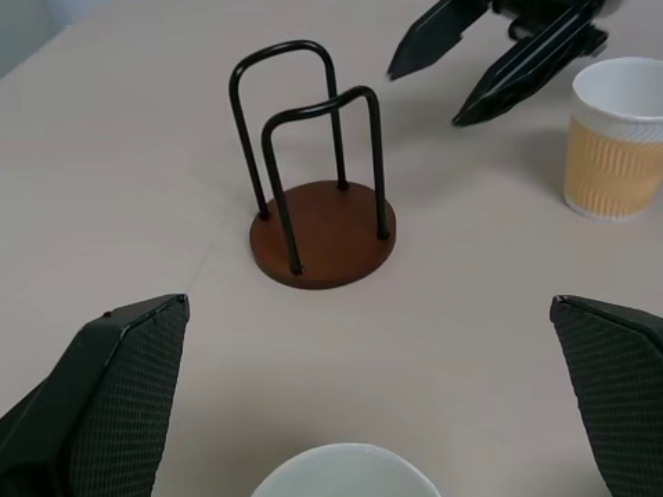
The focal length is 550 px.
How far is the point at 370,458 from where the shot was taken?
204mm

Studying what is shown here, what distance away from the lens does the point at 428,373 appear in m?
0.31

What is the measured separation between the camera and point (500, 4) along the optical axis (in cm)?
34.0

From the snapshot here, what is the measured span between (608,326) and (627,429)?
16 millimetres

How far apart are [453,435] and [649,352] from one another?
8.76 inches

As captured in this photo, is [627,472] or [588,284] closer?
[627,472]

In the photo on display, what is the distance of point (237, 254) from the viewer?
1.290 ft

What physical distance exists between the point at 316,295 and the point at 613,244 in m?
0.20

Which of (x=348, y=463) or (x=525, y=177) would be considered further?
(x=525, y=177)

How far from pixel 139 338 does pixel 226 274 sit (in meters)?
0.30

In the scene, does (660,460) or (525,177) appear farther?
(525,177)

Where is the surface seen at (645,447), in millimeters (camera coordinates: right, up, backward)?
(43, -27, -75)

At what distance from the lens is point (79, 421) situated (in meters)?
0.06

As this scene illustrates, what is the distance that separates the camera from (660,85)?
350 mm

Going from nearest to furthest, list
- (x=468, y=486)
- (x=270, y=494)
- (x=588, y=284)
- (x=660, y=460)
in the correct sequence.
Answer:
(x=660, y=460) < (x=270, y=494) < (x=468, y=486) < (x=588, y=284)

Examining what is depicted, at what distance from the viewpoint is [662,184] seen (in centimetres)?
39.6

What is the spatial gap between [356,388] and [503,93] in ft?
0.58

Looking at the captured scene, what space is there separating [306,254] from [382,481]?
189 millimetres

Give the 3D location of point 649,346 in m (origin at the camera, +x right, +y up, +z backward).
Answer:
(0.043, -0.013, -0.074)

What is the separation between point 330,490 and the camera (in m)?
0.22

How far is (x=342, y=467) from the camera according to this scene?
0.689 ft

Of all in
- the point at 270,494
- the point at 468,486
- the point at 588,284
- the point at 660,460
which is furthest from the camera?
the point at 588,284

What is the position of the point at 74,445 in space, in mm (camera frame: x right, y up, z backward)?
(-29, -22, -59)
